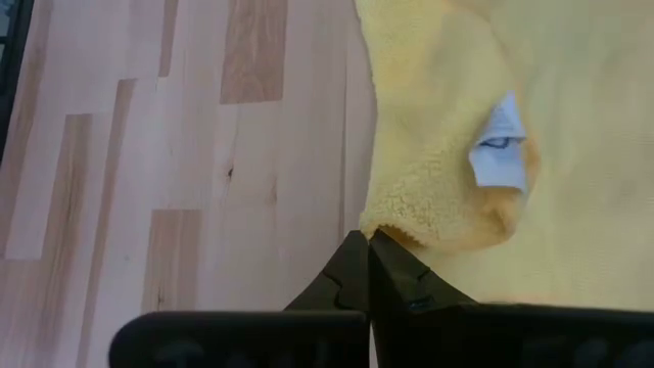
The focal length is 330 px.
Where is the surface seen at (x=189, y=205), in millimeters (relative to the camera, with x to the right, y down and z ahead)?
(-92, 13, 222)

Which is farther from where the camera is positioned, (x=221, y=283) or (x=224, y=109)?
(x=224, y=109)

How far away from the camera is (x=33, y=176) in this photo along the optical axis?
251 mm

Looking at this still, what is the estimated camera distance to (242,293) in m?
0.204

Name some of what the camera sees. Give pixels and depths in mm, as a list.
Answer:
- small white fabric tag [500, 145]: 160 mm

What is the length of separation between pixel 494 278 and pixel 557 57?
0.135 metres

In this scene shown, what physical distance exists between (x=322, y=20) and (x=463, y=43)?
0.096m

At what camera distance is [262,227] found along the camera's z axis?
0.209 m

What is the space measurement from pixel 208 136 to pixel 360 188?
0.364ft

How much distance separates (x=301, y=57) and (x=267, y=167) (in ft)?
0.259

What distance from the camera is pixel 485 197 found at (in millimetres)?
156

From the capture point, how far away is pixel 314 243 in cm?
20.1

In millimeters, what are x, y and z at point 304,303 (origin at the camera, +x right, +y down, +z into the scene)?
(-4, 22, 62)

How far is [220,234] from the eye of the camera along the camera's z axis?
21.4 centimetres

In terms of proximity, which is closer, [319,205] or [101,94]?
[319,205]

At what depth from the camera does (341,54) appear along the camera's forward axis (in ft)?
0.724

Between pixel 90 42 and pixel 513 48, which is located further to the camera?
pixel 90 42

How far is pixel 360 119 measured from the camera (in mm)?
210
